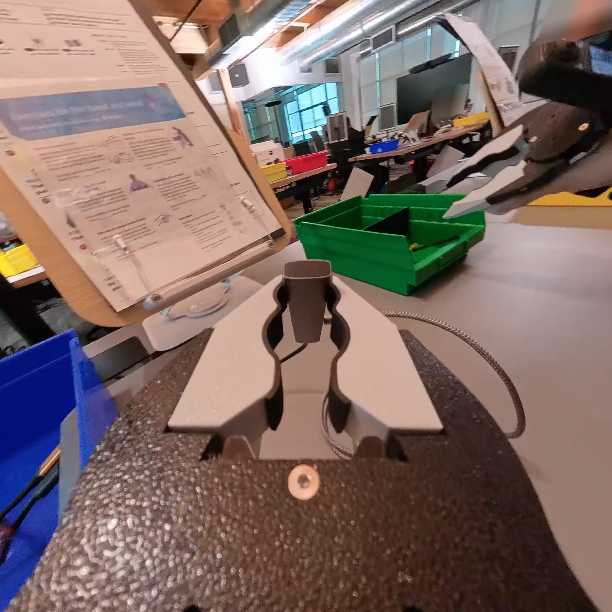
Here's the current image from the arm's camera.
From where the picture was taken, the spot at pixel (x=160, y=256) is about 34.4cm away.
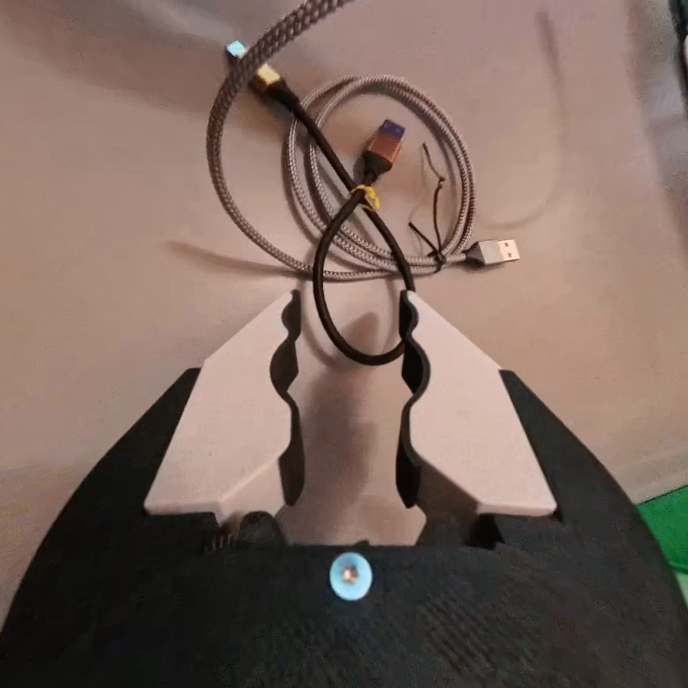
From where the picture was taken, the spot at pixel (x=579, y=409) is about 21.1cm away.
